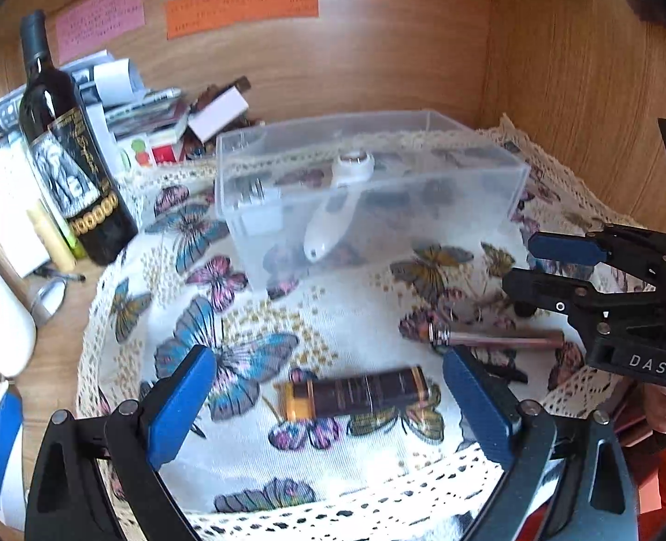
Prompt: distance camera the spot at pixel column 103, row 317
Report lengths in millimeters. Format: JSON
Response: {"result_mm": 181}

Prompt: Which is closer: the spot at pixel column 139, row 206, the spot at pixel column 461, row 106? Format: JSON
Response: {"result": "spot at pixel column 139, row 206"}

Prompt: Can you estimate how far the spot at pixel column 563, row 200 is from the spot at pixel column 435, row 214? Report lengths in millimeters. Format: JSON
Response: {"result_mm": 283}

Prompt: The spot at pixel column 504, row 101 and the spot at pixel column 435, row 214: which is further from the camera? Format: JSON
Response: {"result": "spot at pixel column 504, row 101"}

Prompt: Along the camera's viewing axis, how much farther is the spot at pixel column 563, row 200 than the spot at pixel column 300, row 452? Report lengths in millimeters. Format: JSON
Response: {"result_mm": 178}

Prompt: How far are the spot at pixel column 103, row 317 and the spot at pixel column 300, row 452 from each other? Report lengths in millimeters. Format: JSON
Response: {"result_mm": 194}

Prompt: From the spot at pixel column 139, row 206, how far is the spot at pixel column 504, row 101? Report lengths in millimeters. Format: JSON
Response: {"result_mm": 583}

